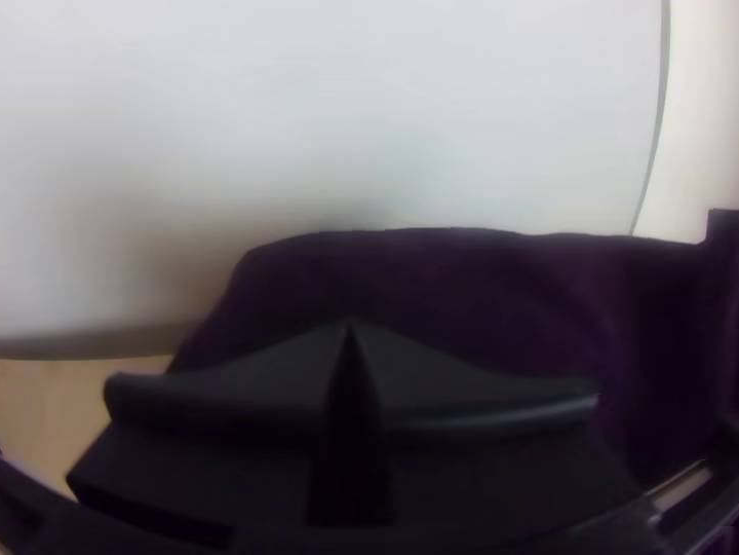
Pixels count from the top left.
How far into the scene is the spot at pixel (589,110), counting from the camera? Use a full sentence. Seen from the camera, the spot at pixel (589,110) lies at a depth of 12.8 in.
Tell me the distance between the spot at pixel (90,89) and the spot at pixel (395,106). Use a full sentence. The spot at pixel (395,106) lies at a distance from the spot at pixel (90,89) of about 12.6 in.
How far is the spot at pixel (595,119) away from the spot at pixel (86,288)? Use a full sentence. The Euclidean distance from the spot at pixel (595,119) to the spot at pixel (86,288) measures 29.8 in.
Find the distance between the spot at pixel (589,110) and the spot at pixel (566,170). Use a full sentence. From the spot at pixel (589,110) to the spot at pixel (566,170) it is 3.4 in.
